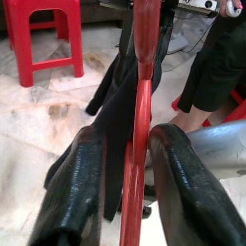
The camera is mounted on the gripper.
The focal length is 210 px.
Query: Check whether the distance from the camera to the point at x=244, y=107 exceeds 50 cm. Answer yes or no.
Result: Yes.
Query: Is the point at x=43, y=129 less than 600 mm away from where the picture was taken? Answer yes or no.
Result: No.
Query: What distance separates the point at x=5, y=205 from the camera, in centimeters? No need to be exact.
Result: 73 cm.
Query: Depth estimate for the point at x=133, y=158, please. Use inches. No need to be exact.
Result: 4 in.
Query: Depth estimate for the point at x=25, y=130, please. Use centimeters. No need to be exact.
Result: 90 cm.
